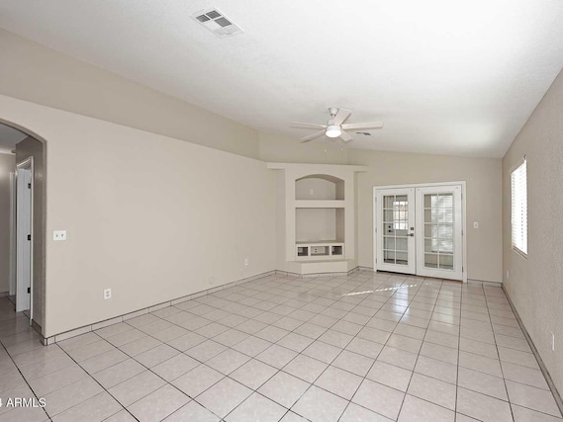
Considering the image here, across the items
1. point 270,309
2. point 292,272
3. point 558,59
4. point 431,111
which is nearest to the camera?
point 558,59

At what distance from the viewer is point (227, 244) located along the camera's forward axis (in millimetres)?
5137

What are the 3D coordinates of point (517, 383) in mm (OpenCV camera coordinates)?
(1985, 1452, 2226)

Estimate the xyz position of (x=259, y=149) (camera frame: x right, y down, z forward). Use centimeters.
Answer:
(-48, -137, 615)

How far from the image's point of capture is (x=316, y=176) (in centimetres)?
668

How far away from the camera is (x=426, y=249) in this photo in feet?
19.3

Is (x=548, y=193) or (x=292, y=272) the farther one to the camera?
(x=292, y=272)

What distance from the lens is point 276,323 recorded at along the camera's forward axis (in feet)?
11.6

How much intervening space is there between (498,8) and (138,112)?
13.5 ft

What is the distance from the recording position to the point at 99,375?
2481 mm

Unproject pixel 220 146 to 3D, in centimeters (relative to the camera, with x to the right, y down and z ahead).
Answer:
(-115, -121, 522)

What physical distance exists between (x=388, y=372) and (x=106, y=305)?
11.0 ft

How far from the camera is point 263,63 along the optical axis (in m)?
2.87

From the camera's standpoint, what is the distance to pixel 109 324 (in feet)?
11.6

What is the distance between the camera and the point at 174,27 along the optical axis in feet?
8.09

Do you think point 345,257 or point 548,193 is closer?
point 548,193

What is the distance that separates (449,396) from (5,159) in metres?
7.29

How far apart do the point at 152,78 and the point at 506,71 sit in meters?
3.93

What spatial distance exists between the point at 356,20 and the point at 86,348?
13.1ft

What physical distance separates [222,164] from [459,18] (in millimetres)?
3947

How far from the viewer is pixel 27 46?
9.93 feet

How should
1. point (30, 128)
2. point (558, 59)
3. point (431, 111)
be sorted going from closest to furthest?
1. point (558, 59)
2. point (30, 128)
3. point (431, 111)

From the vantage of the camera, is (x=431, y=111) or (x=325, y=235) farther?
(x=325, y=235)
